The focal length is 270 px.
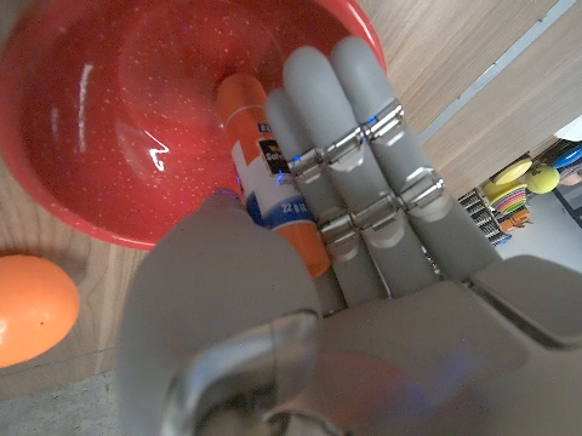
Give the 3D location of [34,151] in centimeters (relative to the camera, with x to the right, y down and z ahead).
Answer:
(-9.2, -2.2, 10.2)

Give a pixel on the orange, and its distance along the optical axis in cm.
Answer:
(1, 308), 18.3 cm

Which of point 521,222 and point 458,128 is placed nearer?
point 458,128

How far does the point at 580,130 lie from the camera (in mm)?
486

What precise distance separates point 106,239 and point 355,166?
0.453ft

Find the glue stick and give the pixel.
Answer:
[270,170]

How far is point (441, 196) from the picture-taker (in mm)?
82

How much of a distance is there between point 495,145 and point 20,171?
45.1 centimetres

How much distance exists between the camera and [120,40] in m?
0.124

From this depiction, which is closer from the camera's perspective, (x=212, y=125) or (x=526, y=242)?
(x=212, y=125)

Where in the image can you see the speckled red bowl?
(83, 133)

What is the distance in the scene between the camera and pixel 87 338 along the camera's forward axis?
0.433 metres

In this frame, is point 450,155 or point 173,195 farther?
point 450,155

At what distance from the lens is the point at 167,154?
17.8cm

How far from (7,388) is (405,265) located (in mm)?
756

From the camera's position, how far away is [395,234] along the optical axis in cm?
8.3

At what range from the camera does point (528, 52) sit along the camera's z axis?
222 mm

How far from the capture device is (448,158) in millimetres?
330

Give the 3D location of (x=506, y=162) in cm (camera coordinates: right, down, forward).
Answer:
(33.9, -8.0, 41.3)

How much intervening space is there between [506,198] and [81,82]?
75.6cm
